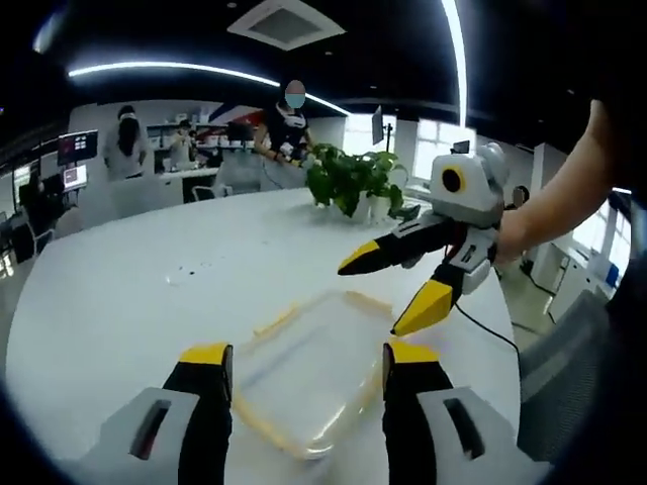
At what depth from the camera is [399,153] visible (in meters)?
5.123

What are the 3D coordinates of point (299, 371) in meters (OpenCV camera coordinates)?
(-0.021, 0.142, 0.212)

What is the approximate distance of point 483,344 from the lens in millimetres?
246

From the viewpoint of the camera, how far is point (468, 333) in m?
0.273

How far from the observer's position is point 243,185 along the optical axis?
2569mm

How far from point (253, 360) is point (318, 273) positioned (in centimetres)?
23.5

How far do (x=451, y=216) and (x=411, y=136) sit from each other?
5.974 meters

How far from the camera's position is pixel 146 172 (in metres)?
1.800

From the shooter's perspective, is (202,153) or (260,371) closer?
(260,371)

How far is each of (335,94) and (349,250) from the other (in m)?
5.501

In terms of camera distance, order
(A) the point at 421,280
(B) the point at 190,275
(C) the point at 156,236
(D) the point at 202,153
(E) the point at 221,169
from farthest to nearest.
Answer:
1. (D) the point at 202,153
2. (E) the point at 221,169
3. (C) the point at 156,236
4. (A) the point at 421,280
5. (B) the point at 190,275

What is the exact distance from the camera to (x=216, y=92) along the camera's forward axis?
12.954 ft

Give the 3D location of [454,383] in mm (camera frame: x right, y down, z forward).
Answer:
(172, 175, 188)

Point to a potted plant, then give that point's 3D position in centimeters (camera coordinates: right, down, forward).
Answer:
(353, 182), at (11.2, -20.1, 66.2)

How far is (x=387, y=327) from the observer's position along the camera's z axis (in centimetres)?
29.1

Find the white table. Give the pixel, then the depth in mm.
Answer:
(152, 293), 281 mm

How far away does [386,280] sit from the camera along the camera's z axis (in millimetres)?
421

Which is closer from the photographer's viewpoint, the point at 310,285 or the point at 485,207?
the point at 485,207

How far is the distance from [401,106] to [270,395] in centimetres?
633.2

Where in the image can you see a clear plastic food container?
(304, 379)
